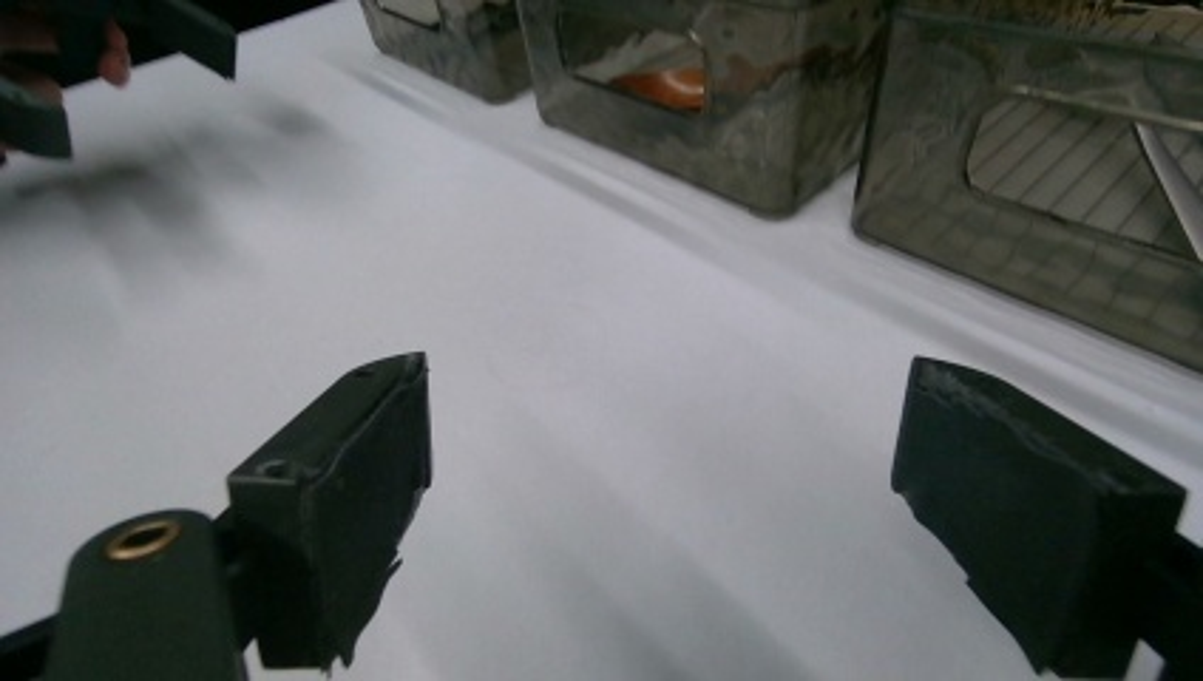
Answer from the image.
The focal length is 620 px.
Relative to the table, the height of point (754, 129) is 3.4 centimetres.
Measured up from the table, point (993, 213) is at 2.6 centimetres.
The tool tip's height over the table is 5.6 centimetres.
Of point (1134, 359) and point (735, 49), point (1134, 359) is lower.
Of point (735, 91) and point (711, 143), point (711, 143) is lower.
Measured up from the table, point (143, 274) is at 0.0 centimetres.
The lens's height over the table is 14.2 centimetres.
